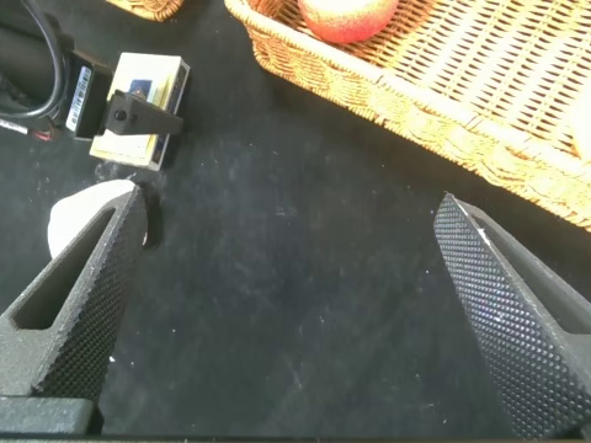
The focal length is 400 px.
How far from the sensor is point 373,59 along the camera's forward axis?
0.986ft

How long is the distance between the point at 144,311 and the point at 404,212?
212mm

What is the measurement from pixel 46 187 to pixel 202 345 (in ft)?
0.71

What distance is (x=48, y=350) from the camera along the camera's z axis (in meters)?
0.07

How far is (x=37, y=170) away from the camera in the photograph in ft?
1.20

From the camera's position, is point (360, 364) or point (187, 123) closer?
point (360, 364)

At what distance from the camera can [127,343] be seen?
1.012 feet

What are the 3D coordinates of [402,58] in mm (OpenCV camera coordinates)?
(76, -118, 296)

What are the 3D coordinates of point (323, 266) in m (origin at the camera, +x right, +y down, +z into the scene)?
(0.019, 0.032, 0.286)

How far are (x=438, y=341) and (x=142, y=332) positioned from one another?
0.713 ft

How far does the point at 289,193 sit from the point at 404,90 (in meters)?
0.11

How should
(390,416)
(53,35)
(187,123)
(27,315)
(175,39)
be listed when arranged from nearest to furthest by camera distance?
(27,315) → (53,35) → (390,416) → (187,123) → (175,39)

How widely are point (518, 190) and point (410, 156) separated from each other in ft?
0.23

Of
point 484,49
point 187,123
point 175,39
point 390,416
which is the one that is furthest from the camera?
point 175,39

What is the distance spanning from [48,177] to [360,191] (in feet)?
0.95

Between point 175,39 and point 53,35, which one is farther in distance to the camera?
point 175,39

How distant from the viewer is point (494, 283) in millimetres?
96

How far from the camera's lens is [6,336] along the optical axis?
71mm

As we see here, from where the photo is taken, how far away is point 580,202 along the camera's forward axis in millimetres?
233

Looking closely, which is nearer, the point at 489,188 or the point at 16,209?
the point at 489,188

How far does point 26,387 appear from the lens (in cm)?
6.3

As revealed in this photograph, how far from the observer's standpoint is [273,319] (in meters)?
0.29

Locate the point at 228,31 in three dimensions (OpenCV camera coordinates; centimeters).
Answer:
(-5.9, -16.6, 34.7)
